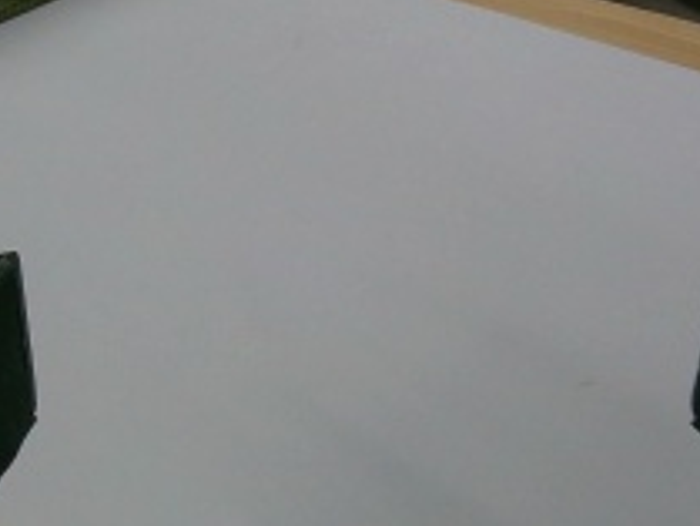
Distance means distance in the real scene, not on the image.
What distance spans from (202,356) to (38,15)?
317 mm

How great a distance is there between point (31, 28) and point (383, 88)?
0.767ft

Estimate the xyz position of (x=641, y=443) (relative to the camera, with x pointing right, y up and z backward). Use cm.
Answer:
(9.0, -5.6, -23.6)

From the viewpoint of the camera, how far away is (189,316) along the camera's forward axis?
273mm

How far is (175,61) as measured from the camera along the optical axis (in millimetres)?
410

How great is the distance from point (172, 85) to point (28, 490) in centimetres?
23.9

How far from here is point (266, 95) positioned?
383mm

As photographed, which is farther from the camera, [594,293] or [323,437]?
[594,293]

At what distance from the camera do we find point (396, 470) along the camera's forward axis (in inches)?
9.02

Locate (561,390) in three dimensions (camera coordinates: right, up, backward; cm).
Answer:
(7.0, -4.2, -25.0)

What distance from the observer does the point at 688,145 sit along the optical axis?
1.132 feet

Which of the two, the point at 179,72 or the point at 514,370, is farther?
the point at 179,72

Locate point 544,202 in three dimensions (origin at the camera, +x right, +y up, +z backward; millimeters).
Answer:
(83, 26, -319)

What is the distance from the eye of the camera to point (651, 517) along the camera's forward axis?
0.719ft

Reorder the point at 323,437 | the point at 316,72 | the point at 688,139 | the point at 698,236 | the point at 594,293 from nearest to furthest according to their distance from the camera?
the point at 323,437, the point at 594,293, the point at 698,236, the point at 688,139, the point at 316,72

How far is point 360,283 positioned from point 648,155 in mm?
154

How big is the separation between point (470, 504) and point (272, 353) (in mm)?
84

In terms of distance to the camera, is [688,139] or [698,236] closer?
[698,236]

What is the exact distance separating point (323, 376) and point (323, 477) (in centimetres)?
3.8

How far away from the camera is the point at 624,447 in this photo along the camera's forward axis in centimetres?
23.5

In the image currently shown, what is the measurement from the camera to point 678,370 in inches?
10.09

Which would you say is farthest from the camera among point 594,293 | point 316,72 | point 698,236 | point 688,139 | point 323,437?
point 316,72

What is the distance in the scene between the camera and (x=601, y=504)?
22.2cm
